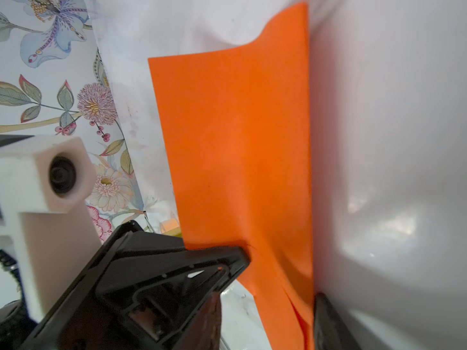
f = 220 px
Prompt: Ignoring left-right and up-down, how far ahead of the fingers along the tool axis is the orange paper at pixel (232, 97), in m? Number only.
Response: 0.044

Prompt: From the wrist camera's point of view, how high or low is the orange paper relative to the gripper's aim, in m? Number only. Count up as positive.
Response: 0.076

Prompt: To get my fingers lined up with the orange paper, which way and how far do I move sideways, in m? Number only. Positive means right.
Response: -0.013

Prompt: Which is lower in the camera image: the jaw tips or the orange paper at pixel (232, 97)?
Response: the jaw tips

